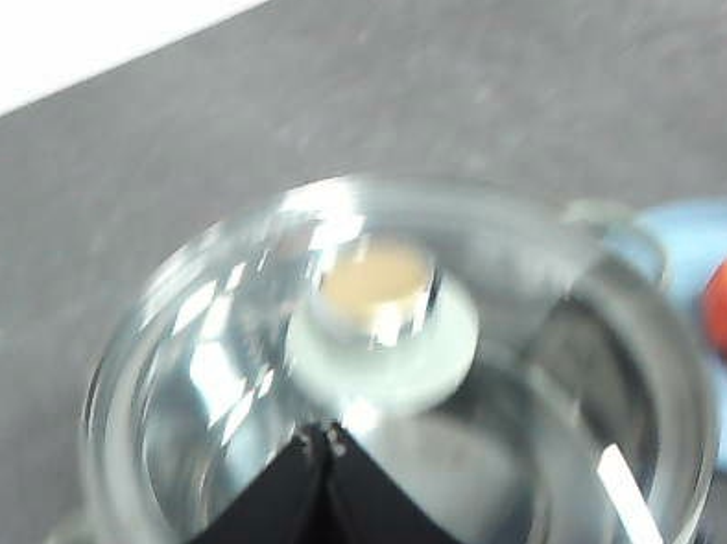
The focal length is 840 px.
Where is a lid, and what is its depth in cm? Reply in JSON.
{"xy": [512, 371], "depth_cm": 40.7}
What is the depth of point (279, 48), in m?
0.78
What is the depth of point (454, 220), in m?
0.40
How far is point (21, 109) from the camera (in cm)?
76.7
